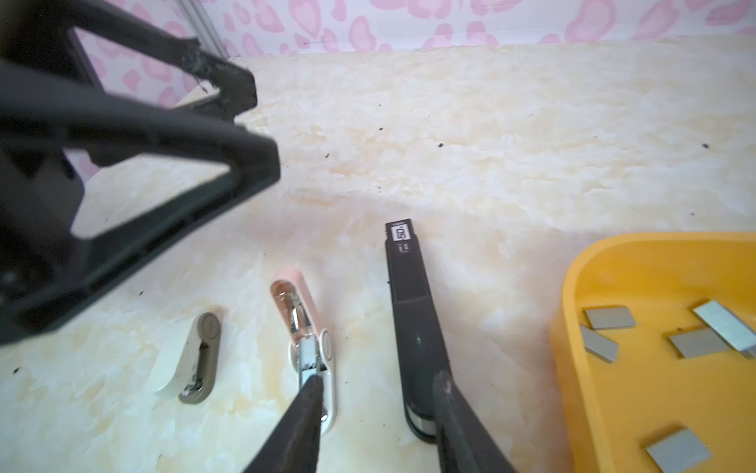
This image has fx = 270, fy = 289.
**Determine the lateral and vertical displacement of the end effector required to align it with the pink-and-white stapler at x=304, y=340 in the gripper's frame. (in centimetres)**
5.3 centimetres to the left, 7.1 centimetres down

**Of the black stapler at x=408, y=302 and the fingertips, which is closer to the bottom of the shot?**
The fingertips

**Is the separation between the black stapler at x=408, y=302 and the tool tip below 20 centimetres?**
Yep

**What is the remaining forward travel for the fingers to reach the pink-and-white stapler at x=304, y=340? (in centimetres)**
Approximately 8.7 centimetres

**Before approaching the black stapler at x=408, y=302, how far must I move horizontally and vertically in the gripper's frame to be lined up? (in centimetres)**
2.3 centimetres to the right, 2.4 centimetres down

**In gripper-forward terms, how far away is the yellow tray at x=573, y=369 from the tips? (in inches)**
Approximately 1.1 inches

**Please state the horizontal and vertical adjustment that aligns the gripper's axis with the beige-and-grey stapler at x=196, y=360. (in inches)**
5.7 inches to the left, 3.7 inches down

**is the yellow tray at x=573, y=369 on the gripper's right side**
Yep

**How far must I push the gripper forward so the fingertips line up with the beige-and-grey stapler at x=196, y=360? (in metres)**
Approximately 0.091 metres

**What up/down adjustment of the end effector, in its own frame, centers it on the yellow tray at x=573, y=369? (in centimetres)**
2.6 centimetres down

